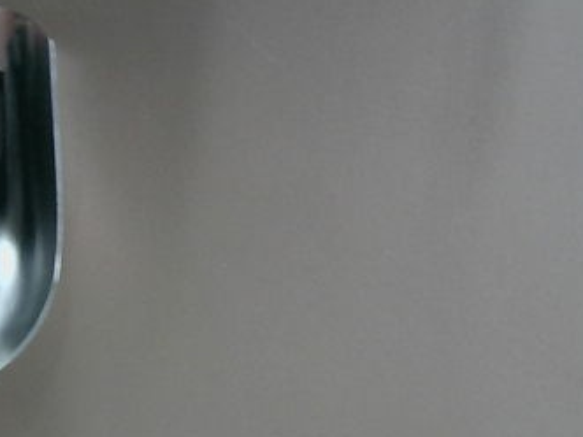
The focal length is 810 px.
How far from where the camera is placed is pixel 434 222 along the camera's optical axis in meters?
0.34

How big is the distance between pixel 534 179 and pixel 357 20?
0.10m

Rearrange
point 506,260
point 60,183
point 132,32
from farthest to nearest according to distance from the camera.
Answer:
1. point 506,260
2. point 132,32
3. point 60,183

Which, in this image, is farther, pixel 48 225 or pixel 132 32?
pixel 132 32

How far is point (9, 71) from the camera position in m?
0.31

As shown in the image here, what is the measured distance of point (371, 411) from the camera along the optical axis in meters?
0.34

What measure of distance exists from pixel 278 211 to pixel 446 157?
0.238 ft

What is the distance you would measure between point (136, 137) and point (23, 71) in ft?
0.16

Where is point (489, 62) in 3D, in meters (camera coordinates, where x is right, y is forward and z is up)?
(0.080, 0.337, 0.063)

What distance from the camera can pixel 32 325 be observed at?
289 millimetres

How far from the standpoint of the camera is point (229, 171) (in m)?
0.33

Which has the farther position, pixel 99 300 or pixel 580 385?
pixel 580 385

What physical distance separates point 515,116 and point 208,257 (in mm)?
138

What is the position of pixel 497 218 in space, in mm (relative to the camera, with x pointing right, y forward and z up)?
(85, 340, 0)

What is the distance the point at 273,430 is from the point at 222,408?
24 mm

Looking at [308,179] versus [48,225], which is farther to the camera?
[308,179]

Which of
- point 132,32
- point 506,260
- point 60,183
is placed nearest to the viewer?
point 60,183

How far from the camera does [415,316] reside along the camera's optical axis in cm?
33.8

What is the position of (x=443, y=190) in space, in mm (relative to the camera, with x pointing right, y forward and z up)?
(62, 337, 11)

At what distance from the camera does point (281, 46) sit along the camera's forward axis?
32.7cm

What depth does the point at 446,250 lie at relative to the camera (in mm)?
338

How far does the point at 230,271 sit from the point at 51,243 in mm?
73

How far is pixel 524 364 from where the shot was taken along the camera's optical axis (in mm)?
344
